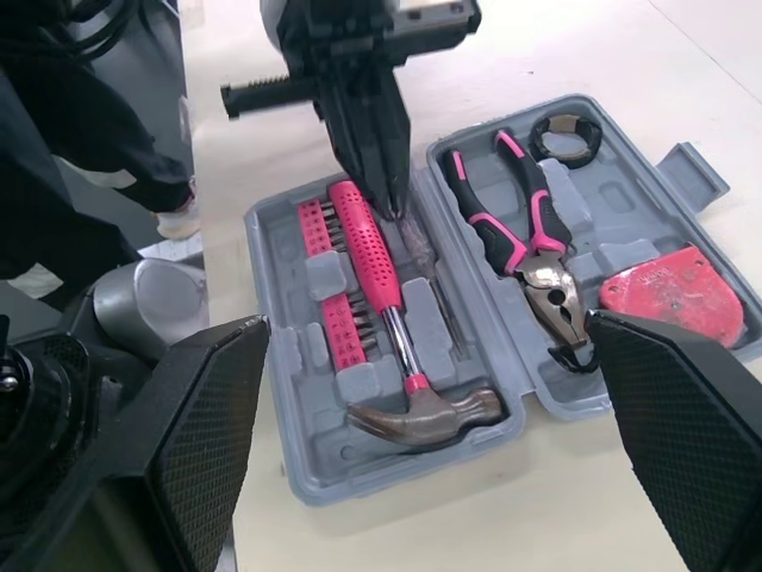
**Jaw opening for the black tape roll?**
4.3 centimeters.

**Need depth of the hammer from the camera.**
22.4 centimeters.

**I'd like the distance from the camera to the tool case.**
26.7 centimeters.

**Now find how far the hammer at (432,420) is from the tool case at (628,209).**
16.6 centimeters.

**The black tape roll is how far from the camera?**
30.4 centimeters.

